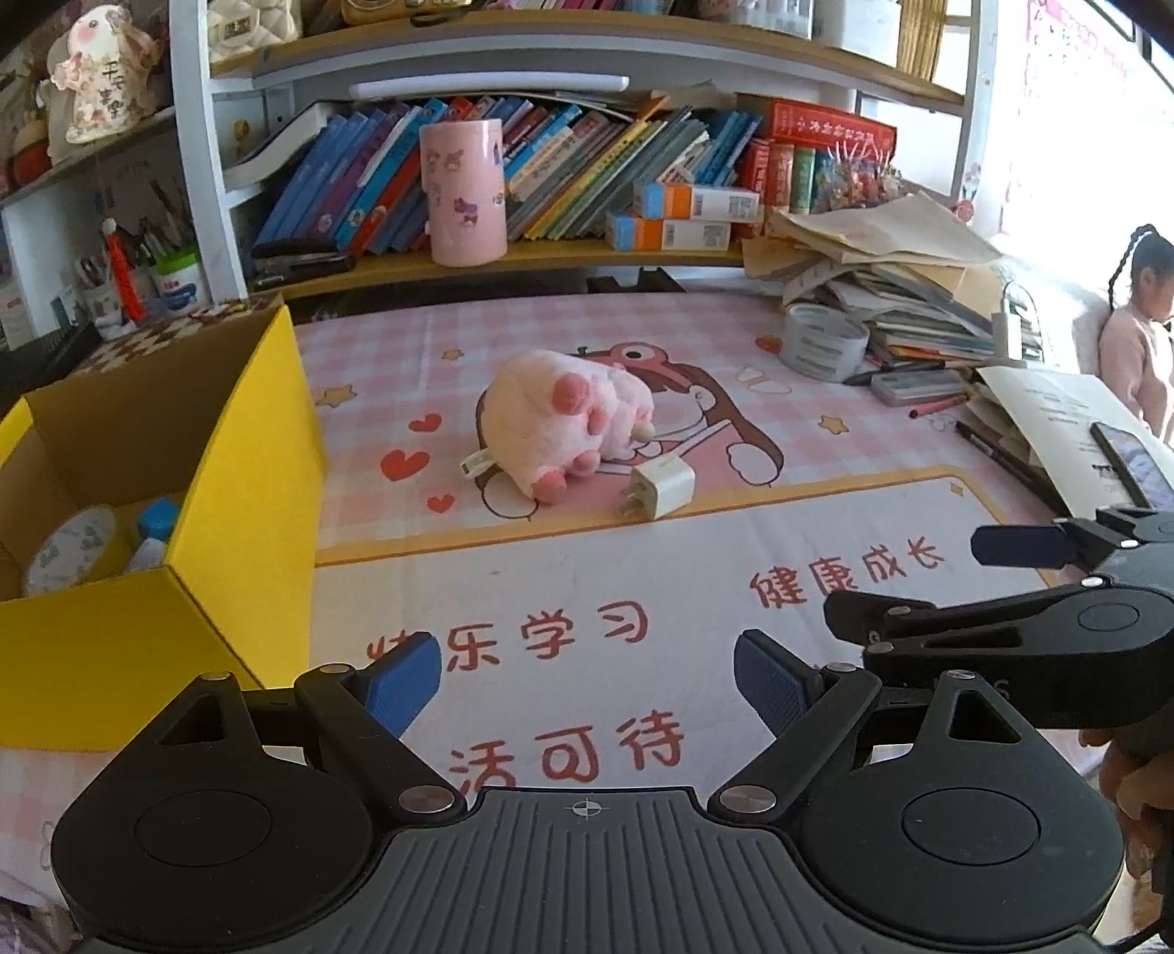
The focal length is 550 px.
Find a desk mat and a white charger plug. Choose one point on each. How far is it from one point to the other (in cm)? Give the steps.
Desk mat: pixel (587, 573), depth ≈ 28.0 cm
White charger plug: pixel (661, 489), depth ≈ 29.4 cm
Gap across the image ≈ 5.9 cm
Depth gap = 29.4 - 28.0 = 1.4 cm
Total distance = √(gap across the image² + depth gap²) = √(5.9² + 1.4²) = 6.1 cm
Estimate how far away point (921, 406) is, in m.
0.424
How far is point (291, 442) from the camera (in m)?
0.266
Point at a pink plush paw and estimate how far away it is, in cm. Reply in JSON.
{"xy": [571, 392], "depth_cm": 27.7}
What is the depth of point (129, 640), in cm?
13.2
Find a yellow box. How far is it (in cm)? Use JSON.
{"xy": [251, 489], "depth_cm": 19.8}
